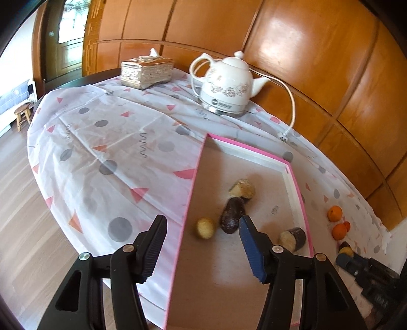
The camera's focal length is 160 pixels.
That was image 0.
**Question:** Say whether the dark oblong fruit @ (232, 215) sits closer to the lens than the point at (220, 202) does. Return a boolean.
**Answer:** true

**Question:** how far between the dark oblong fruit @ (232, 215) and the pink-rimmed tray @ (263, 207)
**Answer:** approx. 9.2 centimetres

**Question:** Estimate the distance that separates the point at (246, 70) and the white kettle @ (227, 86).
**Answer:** approx. 8.5 centimetres

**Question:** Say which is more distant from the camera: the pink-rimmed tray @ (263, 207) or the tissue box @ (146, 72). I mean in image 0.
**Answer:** the tissue box

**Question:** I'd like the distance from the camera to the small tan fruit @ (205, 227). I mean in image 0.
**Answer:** approx. 16.5 centimetres

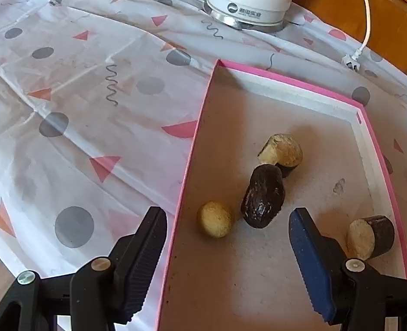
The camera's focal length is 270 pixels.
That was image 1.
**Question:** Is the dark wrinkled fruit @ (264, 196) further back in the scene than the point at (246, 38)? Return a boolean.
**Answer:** false

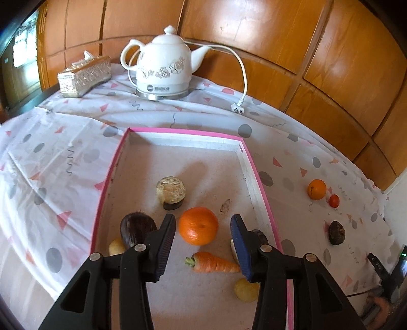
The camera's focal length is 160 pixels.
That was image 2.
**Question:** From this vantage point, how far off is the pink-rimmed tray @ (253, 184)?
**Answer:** approx. 20.8 centimetres

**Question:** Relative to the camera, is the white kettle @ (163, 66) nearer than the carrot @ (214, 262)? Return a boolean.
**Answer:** false

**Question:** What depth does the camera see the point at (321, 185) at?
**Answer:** approx. 23.4 centimetres

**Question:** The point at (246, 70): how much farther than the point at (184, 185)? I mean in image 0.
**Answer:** approx. 12.4 centimetres

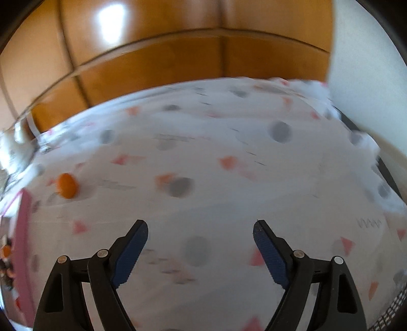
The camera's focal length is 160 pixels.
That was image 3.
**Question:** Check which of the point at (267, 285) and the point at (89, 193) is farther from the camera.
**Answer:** the point at (89, 193)

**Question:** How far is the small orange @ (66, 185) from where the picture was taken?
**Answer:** approx. 16.9 centimetres

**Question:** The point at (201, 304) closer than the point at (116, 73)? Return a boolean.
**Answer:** true

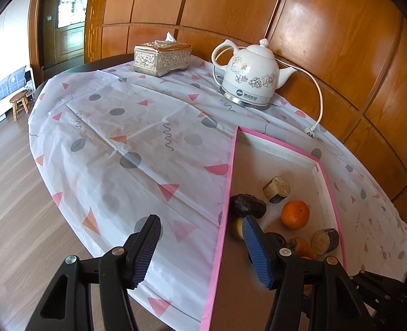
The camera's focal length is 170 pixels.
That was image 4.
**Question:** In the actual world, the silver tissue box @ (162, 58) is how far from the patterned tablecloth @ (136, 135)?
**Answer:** approx. 31.4 centimetres

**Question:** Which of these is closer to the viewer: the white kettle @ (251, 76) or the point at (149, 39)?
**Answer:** the white kettle @ (251, 76)

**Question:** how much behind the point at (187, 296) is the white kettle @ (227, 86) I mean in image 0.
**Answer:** approx. 23.2 centimetres

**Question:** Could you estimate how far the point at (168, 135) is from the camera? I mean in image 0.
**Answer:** approx. 29.7 centimetres

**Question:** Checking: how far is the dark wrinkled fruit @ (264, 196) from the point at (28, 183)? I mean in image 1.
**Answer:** approx. 18.0 centimetres

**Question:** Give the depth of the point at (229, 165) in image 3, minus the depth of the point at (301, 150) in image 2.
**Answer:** -12.8 centimetres

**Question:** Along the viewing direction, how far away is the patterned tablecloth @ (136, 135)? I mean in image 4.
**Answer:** approx. 25.3 centimetres

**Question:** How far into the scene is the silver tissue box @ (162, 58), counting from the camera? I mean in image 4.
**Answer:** approx. 41.6 centimetres

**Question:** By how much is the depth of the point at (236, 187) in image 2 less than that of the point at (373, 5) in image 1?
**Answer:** 14.8 centimetres

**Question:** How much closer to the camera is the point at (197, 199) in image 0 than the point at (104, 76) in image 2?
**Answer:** 16.0 centimetres

